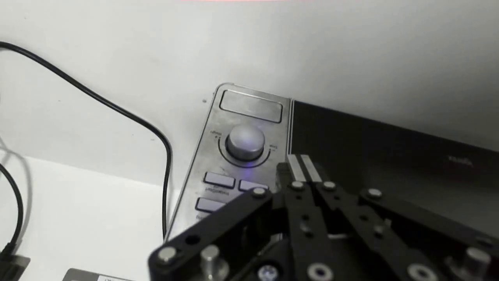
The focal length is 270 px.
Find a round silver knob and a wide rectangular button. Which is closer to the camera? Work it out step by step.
Round silver knob: at (246, 141), depth ≈ 21.7 cm
Wide rectangular button: at (251, 106), depth ≈ 25.5 cm
Comparison: 21.7 < 25.5
Closer to the camera: round silver knob
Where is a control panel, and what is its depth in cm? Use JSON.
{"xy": [202, 164], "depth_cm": 20.9}
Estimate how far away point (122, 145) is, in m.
0.420
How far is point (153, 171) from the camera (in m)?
0.471
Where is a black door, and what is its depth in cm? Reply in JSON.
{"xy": [374, 156], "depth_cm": 24.9}
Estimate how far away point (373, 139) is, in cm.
26.0
